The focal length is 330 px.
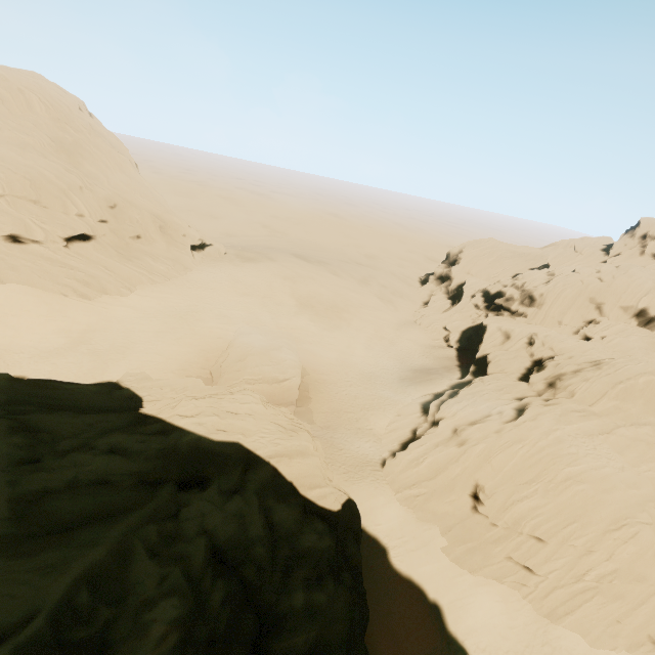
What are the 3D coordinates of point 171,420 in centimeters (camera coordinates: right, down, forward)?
(-751, 445, 1575)

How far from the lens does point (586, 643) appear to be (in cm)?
2230

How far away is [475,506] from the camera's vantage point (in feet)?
82.6

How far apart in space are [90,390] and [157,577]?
13453 millimetres

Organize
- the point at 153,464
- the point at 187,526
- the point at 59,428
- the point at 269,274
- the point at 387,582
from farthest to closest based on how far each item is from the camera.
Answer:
the point at 269,274
the point at 387,582
the point at 59,428
the point at 153,464
the point at 187,526

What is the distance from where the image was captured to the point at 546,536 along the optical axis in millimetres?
21734

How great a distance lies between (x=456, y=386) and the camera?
38.4m

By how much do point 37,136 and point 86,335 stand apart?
22.6m

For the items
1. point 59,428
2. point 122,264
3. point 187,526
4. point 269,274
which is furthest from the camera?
point 269,274

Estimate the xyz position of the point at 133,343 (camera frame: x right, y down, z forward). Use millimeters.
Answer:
(-19709, 1612, 33281)

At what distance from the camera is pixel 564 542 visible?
21.3 meters

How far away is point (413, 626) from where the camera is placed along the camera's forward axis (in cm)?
2111

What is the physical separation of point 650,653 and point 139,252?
5941cm

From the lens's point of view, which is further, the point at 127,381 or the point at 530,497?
the point at 530,497

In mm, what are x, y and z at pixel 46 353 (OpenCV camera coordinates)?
(-25976, 2413, 30281)

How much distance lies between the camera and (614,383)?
88.0 ft

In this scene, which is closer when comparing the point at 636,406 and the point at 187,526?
the point at 187,526

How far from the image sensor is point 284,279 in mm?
51031

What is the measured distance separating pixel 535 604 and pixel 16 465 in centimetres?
3222

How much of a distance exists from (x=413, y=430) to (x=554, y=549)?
1327 centimetres

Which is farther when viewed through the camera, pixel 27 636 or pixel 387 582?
pixel 387 582

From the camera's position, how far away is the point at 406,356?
1873 inches

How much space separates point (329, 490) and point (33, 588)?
1108cm
